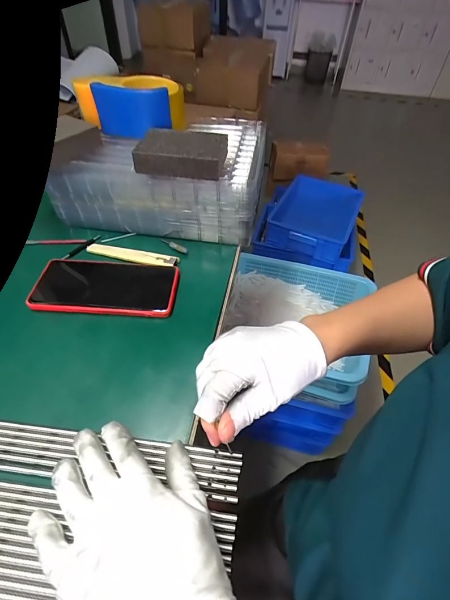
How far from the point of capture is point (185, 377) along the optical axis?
0.318 metres

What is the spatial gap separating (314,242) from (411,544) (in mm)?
1091

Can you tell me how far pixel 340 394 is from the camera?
26.38 inches

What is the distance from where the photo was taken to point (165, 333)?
352 mm

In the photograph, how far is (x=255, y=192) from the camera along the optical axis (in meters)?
0.389

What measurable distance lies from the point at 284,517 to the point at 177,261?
33.7 cm

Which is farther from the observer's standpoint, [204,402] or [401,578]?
[204,402]

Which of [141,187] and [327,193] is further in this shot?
[327,193]

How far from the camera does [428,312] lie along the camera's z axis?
1.024 ft

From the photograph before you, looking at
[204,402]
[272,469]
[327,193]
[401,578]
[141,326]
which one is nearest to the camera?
[401,578]

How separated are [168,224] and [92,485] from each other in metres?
0.310

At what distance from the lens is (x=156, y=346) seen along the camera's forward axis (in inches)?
13.41

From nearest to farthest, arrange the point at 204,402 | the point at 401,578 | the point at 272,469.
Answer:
the point at 401,578
the point at 204,402
the point at 272,469

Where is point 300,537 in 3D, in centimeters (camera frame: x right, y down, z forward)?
(8.0, 25.4, 34.4)

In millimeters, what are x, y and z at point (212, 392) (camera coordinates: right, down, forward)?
(-9, 68, 236)

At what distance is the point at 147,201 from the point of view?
410 mm

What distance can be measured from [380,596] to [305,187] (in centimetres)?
140.1

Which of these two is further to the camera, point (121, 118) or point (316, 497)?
point (121, 118)

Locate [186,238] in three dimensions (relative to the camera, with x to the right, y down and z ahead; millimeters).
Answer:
(-53, -86, 447)

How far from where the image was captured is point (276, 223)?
118.2 cm

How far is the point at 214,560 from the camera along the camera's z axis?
7.46 inches

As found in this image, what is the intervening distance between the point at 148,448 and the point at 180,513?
7.5 cm

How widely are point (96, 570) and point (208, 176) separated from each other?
0.351 metres
